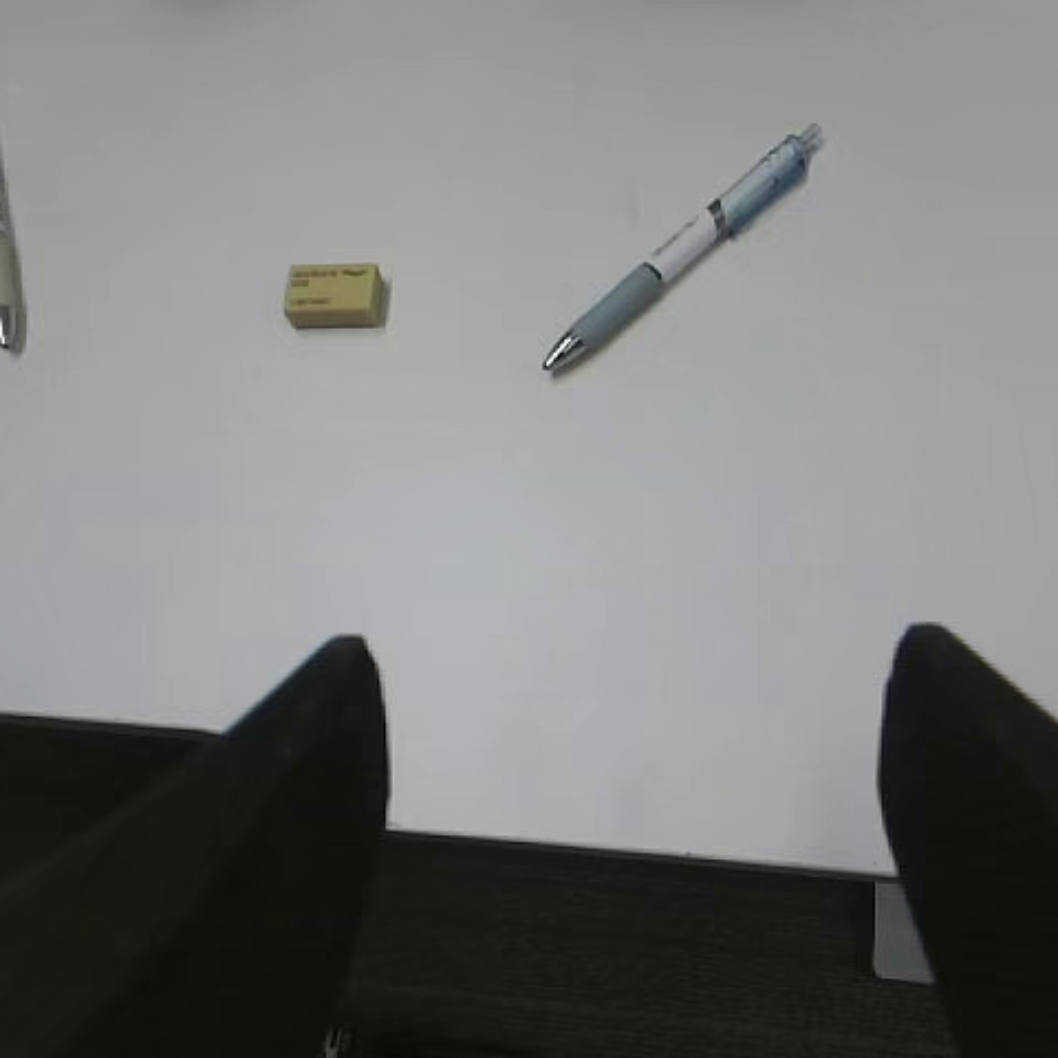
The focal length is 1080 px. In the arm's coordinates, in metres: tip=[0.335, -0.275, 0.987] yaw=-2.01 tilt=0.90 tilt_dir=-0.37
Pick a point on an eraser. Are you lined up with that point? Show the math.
Eraser: pixel (338, 294)
Where the gripper would land if lowered vertically: (723, 1002)
Error right in the image ~ -0.118 m
Error up in the image ~ 0.206 m
Image right, in the arm's axes = (cos(yaw), sin(yaw)) = (cos(-2.01), sin(-2.01)) = (-0.425, -0.905)
Image up, in the arm's axes = (-sin(yaw), cos(yaw)) = (0.905, -0.425)
Move = error right * image right + error up * image up = -0.118 * (-0.425, -0.905) + 0.206 * (0.905, -0.425) = (0.237, 0.019) m
Target = tip + move = (0.335, -0.275) + (0.237, 0.019) = (0.572, -0.256) m
Length of the move = sqrt(0.237**2 + 0.019**2) = 0.238 m
Lined up (within 0.02 m)? 0.238 >= 0.02, so no
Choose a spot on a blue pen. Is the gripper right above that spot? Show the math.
Blue pen: pixel (684, 243)
Where the gripper would land if lowered vertically: (723, 1002)
Error right in the image ~ 0.005 m, ignoring height (the point only appears left of the landing spot because of the viewpoint)
Error up in the image ~ 0.224 m
Image right, in the arm's axes = (cos(yaw), sin(yaw)) = (cos(-2.01), sin(-2.01)) = (-0.425, -0.905)
Image up, in the arm's axes = (-sin(yaw), cos(yaw)) = (0.905, -0.425)
Move = error right * image right + error up * image up = 0.005 * (-0.425, -0.905) + 0.224 * (0.905, -0.425) = (0.201, -0.100) m
Target = tip + move = (0.335, -0.275) + (0.201, -0.100) = (0.536, -0.375) m
Length of the move = sqrt(0.201**2 + (-0.100)**2) = 0.225 m
Lined up (within 0.02 m)? 0.225 >= 0.02, so no
